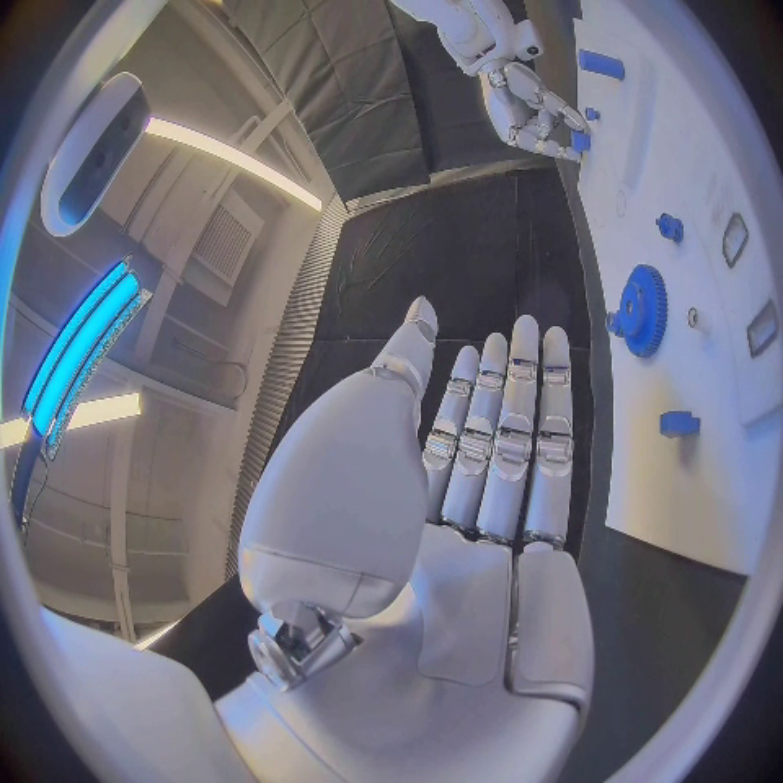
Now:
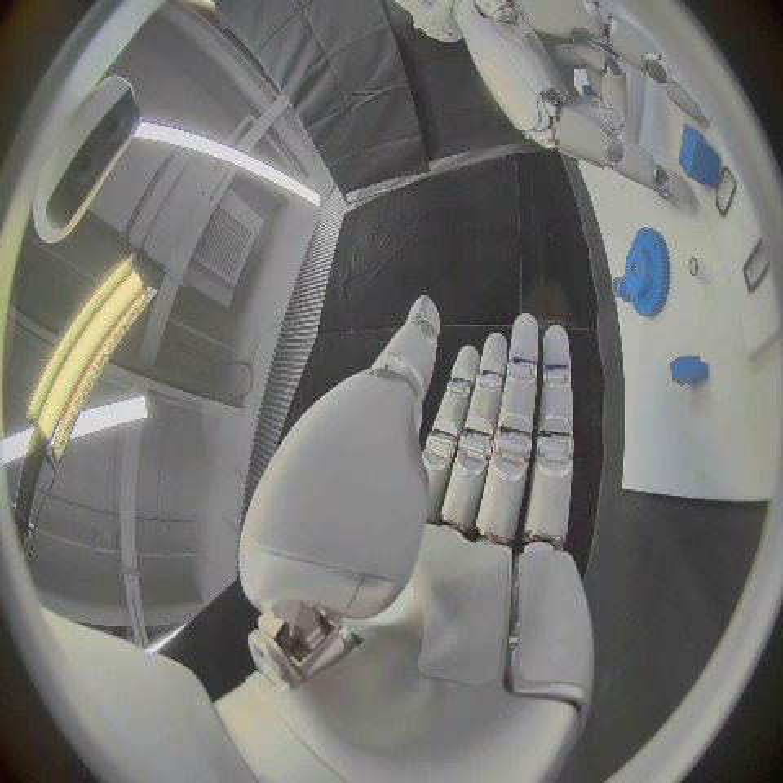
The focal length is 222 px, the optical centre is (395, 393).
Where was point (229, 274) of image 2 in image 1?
[227, 274]
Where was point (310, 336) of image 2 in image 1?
[306, 342]
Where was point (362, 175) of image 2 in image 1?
[364, 183]
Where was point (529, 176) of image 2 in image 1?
[529, 193]
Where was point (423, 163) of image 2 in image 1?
[423, 175]
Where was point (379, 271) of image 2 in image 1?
[376, 281]
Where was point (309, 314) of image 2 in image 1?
[305, 319]
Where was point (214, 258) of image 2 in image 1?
[213, 257]
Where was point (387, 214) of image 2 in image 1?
[386, 224]
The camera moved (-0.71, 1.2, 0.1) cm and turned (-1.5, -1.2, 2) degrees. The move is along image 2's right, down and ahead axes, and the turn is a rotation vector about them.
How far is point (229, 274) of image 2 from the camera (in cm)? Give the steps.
In image 1: (227, 274)
Lens distortion: too large to triangulate
Estimated depth: about 143.5 cm
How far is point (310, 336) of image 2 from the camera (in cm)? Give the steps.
In image 1: (306, 342)
Lens distortion: too large to triangulate
Estimated depth: about 119.1 cm
